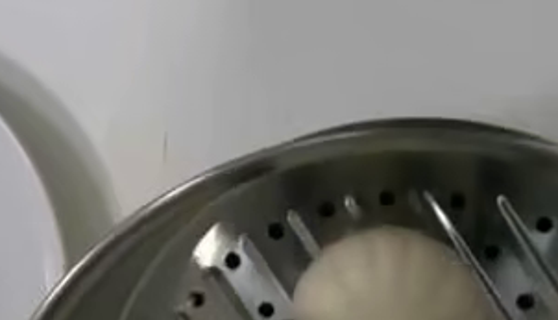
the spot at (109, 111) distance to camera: 0.42 m
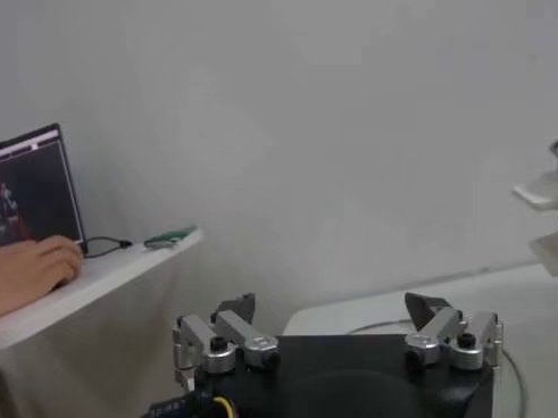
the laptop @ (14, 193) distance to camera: 0.76 m
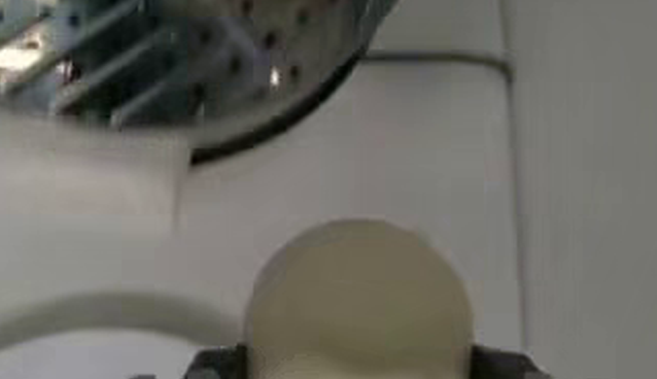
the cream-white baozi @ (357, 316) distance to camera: 0.22 m
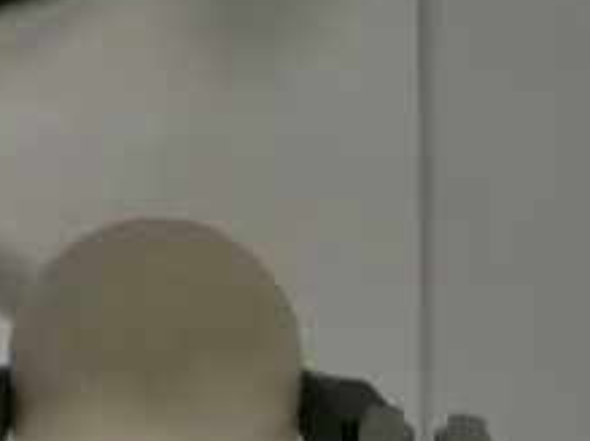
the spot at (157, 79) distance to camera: 0.46 m
